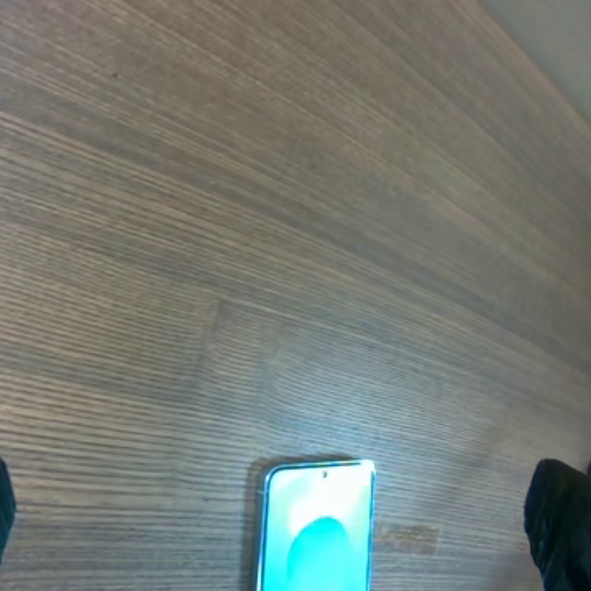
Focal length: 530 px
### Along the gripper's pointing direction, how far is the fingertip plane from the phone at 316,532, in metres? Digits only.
0.112

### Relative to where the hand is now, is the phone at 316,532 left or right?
right

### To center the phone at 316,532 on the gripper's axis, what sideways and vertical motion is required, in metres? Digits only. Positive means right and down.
0.019, 0.146

